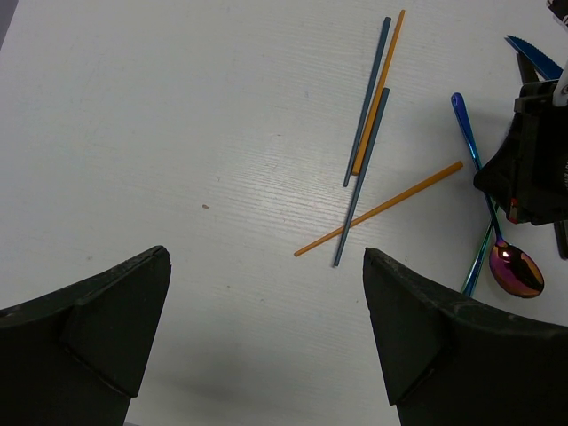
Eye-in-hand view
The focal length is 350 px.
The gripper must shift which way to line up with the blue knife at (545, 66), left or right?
Right
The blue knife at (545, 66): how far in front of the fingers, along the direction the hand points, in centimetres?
26.8 centimetres
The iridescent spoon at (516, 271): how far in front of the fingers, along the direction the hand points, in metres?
0.073 metres
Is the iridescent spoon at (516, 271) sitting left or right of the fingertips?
Right
